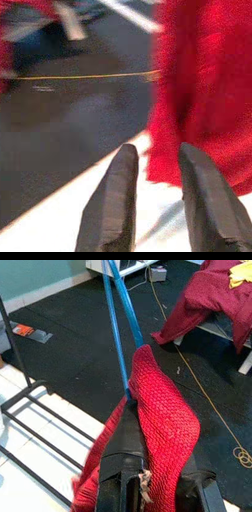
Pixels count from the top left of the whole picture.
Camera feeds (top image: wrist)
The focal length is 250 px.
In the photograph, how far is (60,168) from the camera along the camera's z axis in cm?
95.9

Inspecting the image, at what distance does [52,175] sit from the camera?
950 millimetres

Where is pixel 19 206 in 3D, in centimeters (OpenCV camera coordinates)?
(-37.7, 28.7, 90.8)

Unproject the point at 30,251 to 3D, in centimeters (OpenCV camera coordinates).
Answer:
(-30.6, 40.3, 81.8)

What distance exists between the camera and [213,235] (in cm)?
6.2

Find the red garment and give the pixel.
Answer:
(235, 86)

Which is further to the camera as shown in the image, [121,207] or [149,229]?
[149,229]

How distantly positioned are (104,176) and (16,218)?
94.2 cm

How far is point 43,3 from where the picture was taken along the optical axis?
40.41 inches

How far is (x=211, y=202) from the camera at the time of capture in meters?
0.066

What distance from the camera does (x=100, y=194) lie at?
0.232ft

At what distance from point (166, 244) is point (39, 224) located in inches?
16.84

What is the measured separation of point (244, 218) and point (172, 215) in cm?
78.3

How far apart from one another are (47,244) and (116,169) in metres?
0.864

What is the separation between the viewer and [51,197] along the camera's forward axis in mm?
903

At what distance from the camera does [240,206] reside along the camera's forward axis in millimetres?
66

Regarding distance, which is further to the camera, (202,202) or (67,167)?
(67,167)
